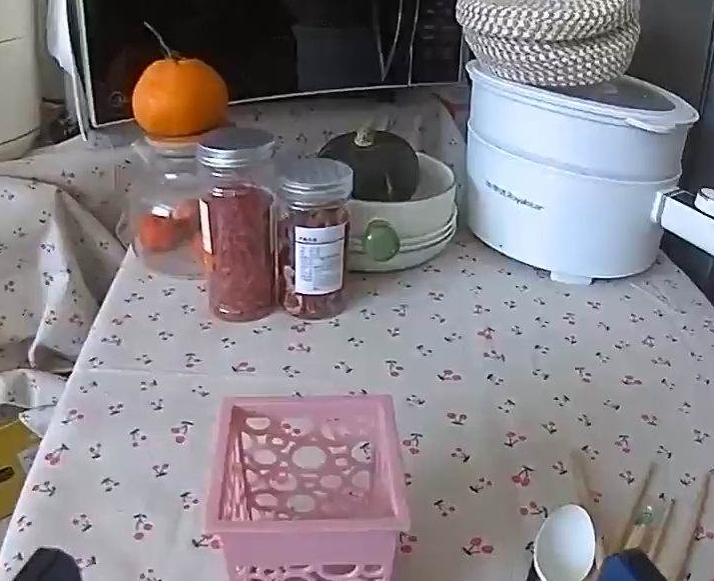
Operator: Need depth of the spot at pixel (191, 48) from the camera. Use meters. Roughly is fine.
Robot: 0.58 m.
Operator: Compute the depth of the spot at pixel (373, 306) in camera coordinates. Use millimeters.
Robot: 517 mm.
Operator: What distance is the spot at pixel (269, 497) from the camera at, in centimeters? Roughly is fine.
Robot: 29 cm.
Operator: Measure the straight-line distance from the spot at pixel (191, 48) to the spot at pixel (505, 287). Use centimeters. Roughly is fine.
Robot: 39 cm.
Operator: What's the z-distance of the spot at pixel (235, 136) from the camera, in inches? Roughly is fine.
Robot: 17 in.
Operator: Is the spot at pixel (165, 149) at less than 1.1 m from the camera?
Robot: Yes.
